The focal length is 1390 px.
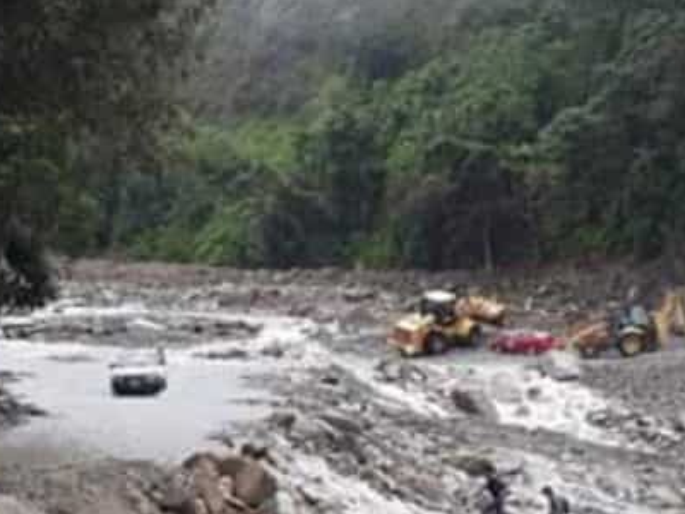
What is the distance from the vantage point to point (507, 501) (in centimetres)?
2455

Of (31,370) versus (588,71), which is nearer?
(31,370)

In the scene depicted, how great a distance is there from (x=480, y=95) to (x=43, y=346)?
1464 inches

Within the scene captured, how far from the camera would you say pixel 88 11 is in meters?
23.7

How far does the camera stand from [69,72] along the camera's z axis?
2465cm

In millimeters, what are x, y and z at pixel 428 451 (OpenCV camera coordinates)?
(1731, 3894, 27775)

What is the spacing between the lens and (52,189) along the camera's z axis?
25.8m

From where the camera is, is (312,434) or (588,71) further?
(588,71)

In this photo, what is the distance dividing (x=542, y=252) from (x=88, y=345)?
93.7 feet

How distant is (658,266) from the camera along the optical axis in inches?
2521

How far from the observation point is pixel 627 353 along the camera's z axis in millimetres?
47463

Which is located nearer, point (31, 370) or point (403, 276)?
point (31, 370)

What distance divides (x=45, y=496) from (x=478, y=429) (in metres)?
20.0

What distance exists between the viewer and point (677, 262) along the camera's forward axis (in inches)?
2479

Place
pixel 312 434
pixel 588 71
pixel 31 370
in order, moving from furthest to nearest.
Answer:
pixel 588 71 → pixel 31 370 → pixel 312 434

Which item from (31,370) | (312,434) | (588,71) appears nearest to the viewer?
(312,434)

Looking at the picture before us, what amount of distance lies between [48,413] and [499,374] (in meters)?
19.1

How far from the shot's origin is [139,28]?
80.9 feet

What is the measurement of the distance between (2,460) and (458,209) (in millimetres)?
56351

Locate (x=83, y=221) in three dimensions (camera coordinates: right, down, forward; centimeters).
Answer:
(-526, -70, 2819)

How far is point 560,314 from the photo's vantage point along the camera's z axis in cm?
6214

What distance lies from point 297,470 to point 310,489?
97 centimetres

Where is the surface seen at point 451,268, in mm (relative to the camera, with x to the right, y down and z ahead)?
(5807, 646, 75373)
